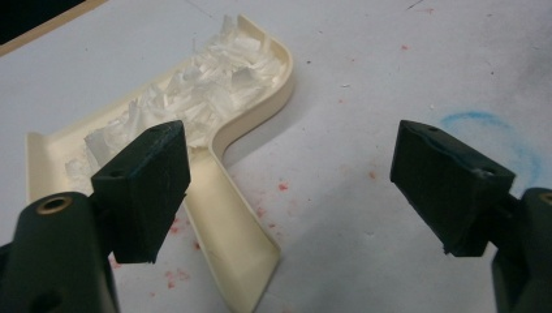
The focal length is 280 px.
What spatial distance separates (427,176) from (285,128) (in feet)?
0.32

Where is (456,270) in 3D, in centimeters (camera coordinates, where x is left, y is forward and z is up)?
(-7.2, 11.2, -4.6)

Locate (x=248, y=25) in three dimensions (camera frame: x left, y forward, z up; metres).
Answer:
(0.021, 0.207, 0.097)

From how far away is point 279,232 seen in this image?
137 mm

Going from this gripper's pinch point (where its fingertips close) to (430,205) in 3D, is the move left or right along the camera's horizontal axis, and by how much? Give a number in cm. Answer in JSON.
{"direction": "right", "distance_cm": 4.2}

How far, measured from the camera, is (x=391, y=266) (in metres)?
0.12

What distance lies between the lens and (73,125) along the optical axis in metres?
0.21

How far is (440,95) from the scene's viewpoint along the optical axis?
0.16 m

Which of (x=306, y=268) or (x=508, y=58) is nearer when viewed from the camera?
(x=306, y=268)

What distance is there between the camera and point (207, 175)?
0.16 meters

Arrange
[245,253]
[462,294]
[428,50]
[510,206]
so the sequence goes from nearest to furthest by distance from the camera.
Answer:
[510,206], [462,294], [245,253], [428,50]

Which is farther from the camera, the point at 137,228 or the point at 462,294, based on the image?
the point at 462,294

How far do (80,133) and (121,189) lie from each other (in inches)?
7.03

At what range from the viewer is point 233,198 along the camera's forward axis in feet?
0.50

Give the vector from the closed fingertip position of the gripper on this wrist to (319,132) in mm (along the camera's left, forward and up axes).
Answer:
(-20, 56, 9)

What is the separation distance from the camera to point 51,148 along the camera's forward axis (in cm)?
20.6

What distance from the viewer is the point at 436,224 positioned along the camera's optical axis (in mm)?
83

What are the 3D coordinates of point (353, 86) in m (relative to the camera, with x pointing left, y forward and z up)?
(-0.048, 0.177, 0.044)

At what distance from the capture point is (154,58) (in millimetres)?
243

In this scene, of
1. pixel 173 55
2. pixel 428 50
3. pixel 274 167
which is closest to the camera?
pixel 274 167

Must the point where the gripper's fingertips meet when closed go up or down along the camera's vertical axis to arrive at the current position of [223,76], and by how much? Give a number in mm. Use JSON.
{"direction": "up", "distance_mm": 43}

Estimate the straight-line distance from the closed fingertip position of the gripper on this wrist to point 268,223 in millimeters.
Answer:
51

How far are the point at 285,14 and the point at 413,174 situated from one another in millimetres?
193

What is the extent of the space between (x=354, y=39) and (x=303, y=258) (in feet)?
0.51

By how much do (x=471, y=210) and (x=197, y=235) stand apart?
11.6 cm

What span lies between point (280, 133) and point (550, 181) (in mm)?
128

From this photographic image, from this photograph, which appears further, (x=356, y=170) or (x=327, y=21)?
(x=327, y=21)
